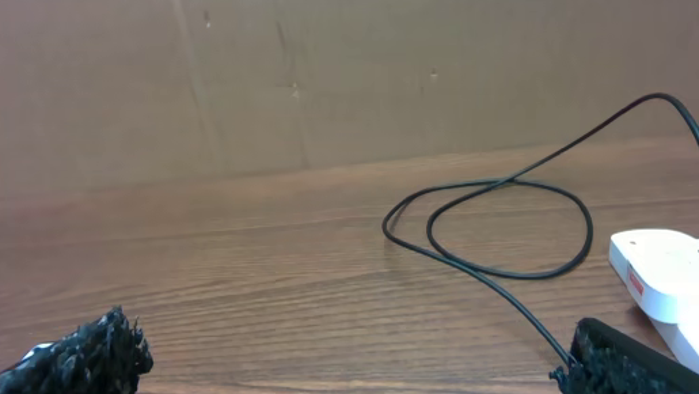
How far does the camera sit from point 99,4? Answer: 59.6 centimetres
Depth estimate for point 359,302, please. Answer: 38.4 centimetres
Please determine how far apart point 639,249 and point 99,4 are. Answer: 69.4 centimetres
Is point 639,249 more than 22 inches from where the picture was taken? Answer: no
